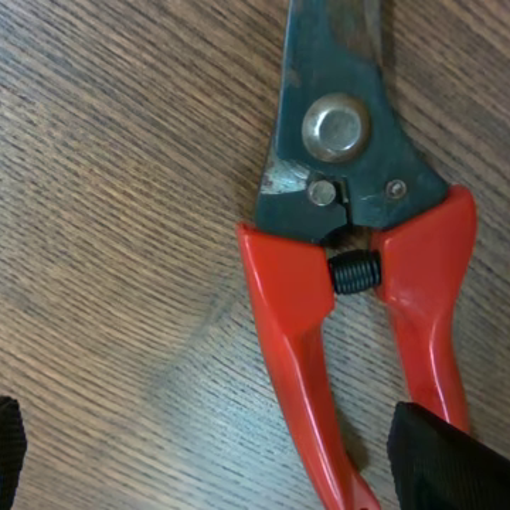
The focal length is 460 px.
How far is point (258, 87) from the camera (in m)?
0.102
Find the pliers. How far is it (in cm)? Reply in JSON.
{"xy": [349, 177], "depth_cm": 9.6}
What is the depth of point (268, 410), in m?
0.136
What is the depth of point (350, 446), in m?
0.141
